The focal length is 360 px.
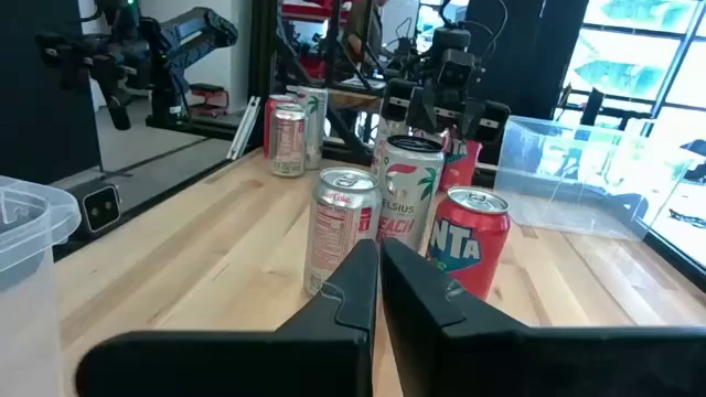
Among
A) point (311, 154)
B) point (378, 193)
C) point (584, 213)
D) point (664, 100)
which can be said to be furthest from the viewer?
point (664, 100)

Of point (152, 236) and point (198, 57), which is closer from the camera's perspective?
point (152, 236)

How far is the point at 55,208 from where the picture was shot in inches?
7.07

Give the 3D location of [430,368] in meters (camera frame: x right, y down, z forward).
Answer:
(0.014, 0.030, 0.063)

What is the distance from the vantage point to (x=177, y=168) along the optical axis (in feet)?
2.033

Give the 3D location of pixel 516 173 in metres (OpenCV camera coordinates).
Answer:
(0.266, -0.038, 0.567)

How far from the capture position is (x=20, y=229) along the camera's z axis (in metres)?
0.158

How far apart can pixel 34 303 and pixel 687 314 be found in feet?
1.950

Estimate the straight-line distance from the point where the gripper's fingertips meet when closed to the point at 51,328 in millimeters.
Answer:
199

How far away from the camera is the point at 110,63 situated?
1.576ft

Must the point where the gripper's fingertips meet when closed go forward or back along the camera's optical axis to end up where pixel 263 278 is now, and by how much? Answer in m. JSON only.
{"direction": "forward", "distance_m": 0.263}

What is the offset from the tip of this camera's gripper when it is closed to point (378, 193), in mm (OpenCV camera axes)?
(16, -22, 218)

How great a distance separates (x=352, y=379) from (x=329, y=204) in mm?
273

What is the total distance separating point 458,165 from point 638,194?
0.896ft

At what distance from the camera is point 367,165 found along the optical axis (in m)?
0.767

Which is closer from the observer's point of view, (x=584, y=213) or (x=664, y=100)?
(x=584, y=213)

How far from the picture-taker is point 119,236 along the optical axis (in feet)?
1.339

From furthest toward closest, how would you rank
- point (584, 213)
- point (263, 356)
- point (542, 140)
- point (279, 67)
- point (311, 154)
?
point (279, 67), point (311, 154), point (584, 213), point (542, 140), point (263, 356)

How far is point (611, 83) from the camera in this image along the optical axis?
342.2 cm

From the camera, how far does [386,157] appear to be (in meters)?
0.338

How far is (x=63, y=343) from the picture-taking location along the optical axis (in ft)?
0.876

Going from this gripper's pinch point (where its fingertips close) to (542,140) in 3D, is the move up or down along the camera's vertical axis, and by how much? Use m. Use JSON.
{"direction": "up", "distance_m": 0.104}

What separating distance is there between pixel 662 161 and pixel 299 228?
53.8cm

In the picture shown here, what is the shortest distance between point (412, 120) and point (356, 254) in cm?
45.1

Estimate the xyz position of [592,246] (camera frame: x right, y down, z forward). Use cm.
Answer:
(37.4, 7.5, 54.4)

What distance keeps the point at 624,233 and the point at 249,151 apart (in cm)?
70.1
